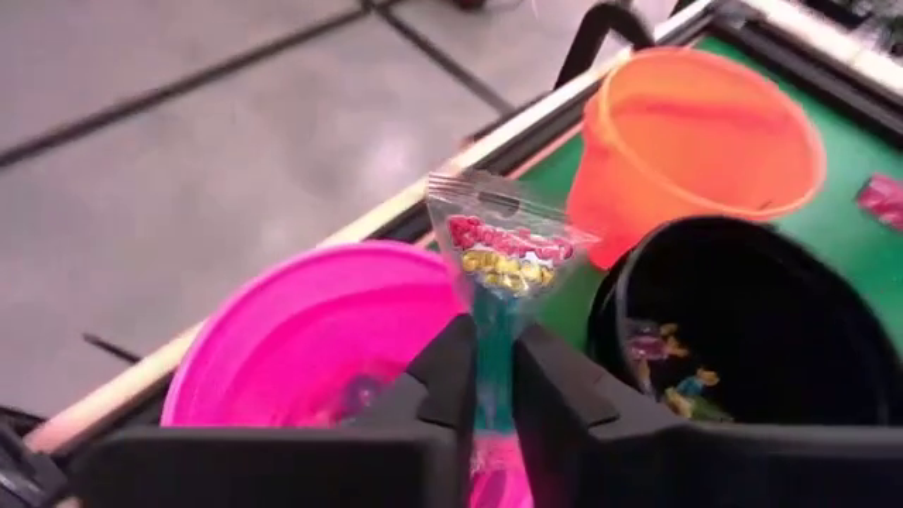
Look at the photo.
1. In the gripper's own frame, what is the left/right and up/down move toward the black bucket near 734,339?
Right 17.4 cm, down 9.7 cm.
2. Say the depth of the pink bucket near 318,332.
Approx. 25.2 cm.
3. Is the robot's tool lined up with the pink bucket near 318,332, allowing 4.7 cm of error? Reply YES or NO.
NO.
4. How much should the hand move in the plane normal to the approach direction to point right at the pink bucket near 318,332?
Left 8.6 cm, down 6.9 cm.
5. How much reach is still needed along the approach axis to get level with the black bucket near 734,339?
Approx. 16.6 cm.
